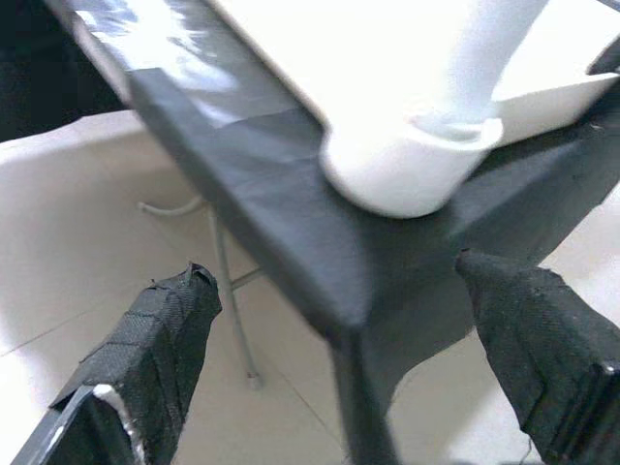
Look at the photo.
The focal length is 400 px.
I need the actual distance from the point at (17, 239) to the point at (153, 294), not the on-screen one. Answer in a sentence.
From the point at (17, 239) to the point at (153, 294) it is 953 millimetres.
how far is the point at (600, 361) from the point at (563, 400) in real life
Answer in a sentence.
The point at (563, 400) and the point at (600, 361) sit about 11 millimetres from each other.
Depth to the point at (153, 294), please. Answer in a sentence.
Along the camera's viewing axis, the point at (153, 294) is 83 millimetres out.
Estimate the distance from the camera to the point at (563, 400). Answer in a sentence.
From the lens, the point at (563, 400) is about 67 millimetres away.
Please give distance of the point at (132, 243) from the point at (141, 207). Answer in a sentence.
distance from the point at (132, 243) to the point at (141, 207) is roughly 96 millimetres
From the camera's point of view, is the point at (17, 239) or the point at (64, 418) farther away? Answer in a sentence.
Between the point at (64, 418) and the point at (17, 239), the one lying at greater depth is the point at (17, 239).
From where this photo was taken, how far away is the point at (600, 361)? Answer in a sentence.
Measured from the camera, the point at (600, 361) is 60 millimetres away.
